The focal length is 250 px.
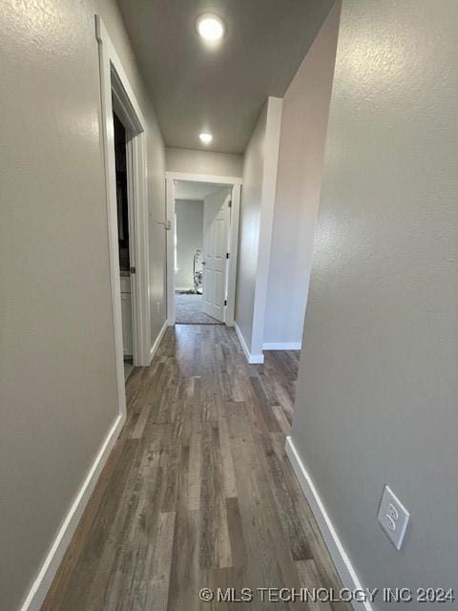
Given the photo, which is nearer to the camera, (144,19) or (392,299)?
(392,299)

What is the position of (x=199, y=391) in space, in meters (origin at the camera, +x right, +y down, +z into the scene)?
(-0.24, 0.72, 2.07)

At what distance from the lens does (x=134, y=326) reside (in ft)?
7.61

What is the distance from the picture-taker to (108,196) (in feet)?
4.32

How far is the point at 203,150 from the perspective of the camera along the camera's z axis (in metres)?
3.33

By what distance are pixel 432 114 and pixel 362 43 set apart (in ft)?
1.75

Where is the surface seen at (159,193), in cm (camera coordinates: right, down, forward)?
(-82, -133, 294)

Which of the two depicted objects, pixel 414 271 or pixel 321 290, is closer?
pixel 414 271

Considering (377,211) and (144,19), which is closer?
(377,211)

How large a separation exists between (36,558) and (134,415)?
94 cm

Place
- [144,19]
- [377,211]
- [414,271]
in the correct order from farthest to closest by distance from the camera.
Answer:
[144,19] > [377,211] > [414,271]

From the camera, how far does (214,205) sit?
13.4 ft

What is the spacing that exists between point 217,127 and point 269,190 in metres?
1.10

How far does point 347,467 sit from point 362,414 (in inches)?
9.3

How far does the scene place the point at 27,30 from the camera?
705mm

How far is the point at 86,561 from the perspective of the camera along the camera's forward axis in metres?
0.94

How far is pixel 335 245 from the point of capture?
40.4 inches

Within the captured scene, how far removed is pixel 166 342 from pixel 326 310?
2395 millimetres

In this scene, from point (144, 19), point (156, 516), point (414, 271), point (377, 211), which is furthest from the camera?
point (144, 19)

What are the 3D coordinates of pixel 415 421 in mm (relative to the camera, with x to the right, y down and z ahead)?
(480, 298, 639)

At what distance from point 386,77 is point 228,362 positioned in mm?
2340

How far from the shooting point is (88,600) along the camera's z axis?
84 cm

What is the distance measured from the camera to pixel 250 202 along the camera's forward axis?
2.82 meters
